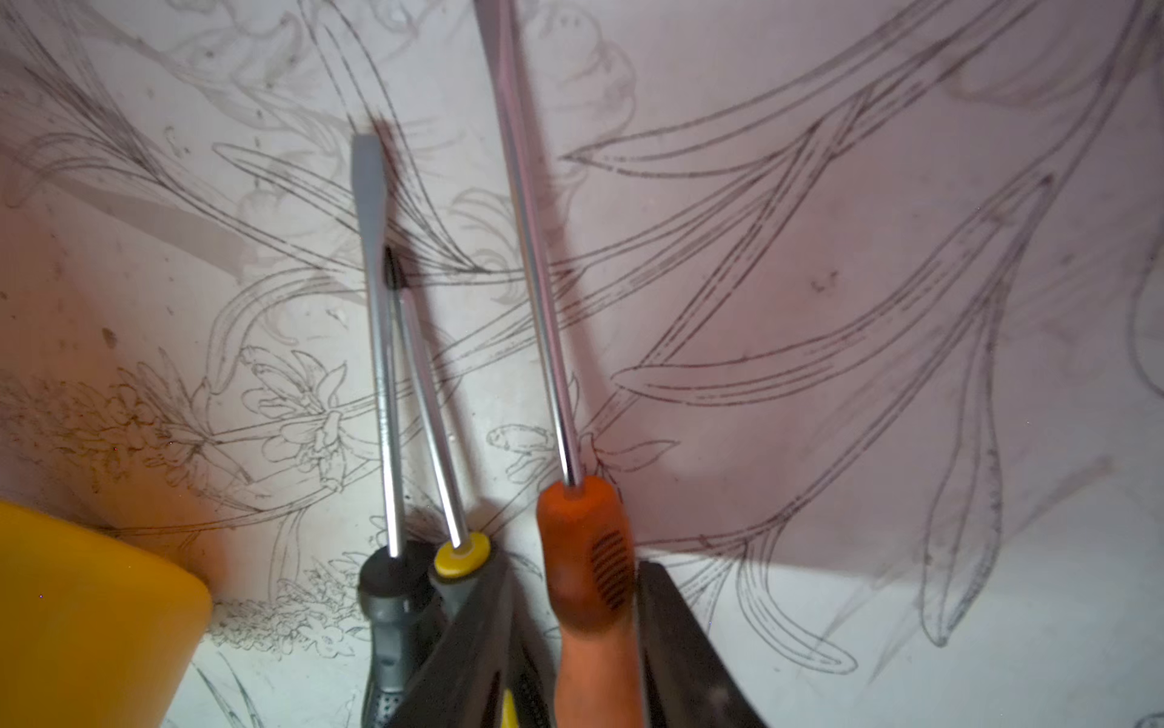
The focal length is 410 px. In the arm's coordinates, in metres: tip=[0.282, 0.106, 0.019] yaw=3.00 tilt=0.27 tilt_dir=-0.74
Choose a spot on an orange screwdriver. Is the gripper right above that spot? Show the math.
Orange screwdriver: at (588, 547)
Going straight down, the gripper lands at: (575, 591)
Gap right in the image ≈ 0.003 m
Gap up in the image ≈ 0.014 m
Image right, in the arm's axes = (cos(yaw), sin(yaw)) = (cos(3.00), sin(3.00)) = (-0.990, 0.141)
Image up, in the arm's axes = (-sin(yaw), cos(yaw)) = (-0.141, -0.990)
Move = gap right × image right + gap up × image up = 0.003 × (-0.990, 0.141) + 0.014 × (-0.141, -0.990) = (-0.005, -0.013) m
Goal = tip + move = (0.282, 0.106) + (-0.005, -0.013) = (0.277, 0.093) m
Length of the move = √((-0.005)² + (-0.013)²) = 0.014 m
Lined up (within 0.02 m)? 0.014 < 0.02, so yes
